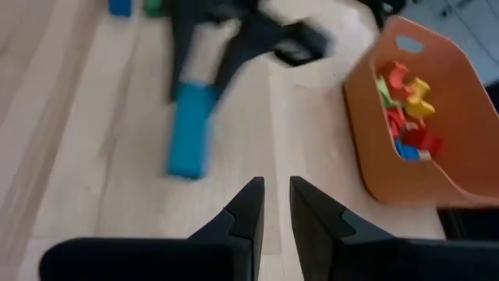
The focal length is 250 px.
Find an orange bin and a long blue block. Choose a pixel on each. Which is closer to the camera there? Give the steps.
Orange bin: pixel (463, 162), depth ~ 39.3 cm
Long blue block: pixel (196, 97), depth ~ 17.9 cm
Depths: 17.9 < 39.3
Answer: long blue block
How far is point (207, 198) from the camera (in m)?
0.28
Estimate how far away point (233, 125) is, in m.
0.33
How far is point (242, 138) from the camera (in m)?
0.33
